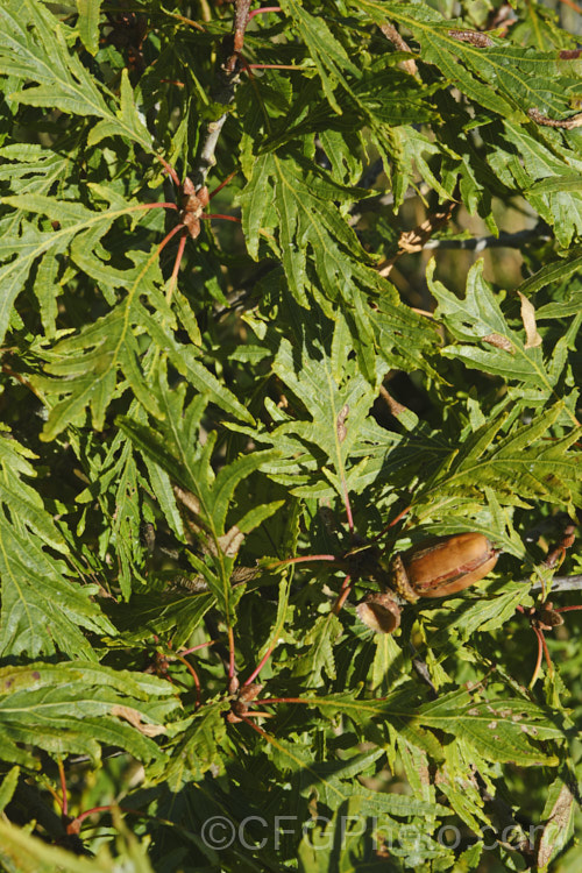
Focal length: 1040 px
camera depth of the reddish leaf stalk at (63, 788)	242mm
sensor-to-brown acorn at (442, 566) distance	261mm
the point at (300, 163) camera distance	263mm
